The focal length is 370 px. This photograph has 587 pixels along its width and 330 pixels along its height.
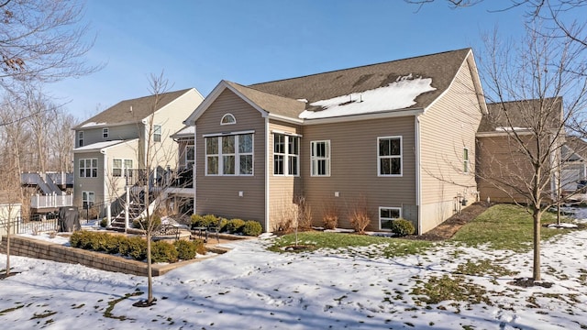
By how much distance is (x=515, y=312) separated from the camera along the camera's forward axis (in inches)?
221

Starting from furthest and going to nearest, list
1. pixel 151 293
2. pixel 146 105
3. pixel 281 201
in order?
pixel 146 105 → pixel 281 201 → pixel 151 293

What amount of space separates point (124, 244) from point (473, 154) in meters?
17.3

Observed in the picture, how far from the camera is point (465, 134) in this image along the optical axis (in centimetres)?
1838

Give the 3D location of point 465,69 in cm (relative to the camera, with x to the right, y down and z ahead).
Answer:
(806, -449, 1717)

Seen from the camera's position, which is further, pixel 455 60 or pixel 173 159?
pixel 173 159

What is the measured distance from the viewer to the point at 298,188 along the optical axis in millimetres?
15695

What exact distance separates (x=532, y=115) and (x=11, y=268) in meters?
15.8

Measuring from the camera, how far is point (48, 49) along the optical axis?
661 centimetres

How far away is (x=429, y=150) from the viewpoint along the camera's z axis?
46.2 feet

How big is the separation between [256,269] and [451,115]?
469 inches

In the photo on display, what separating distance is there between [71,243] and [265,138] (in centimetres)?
753

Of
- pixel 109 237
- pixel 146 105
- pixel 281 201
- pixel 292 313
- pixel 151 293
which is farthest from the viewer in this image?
pixel 146 105

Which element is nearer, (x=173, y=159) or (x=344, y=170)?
(x=344, y=170)

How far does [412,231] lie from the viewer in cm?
1285

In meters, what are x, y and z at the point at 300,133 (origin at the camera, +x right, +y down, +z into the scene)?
(0.30, -1.37, 15.84)

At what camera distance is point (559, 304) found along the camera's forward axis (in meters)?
5.90

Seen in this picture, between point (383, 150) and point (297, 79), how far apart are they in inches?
372

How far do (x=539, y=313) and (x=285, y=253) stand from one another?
6.26 metres

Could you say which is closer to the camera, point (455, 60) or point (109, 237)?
point (109, 237)

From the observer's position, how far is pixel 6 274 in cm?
1135

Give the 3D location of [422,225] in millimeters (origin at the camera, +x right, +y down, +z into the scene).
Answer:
(4613, 2184, 13109)

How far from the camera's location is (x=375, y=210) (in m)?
14.0
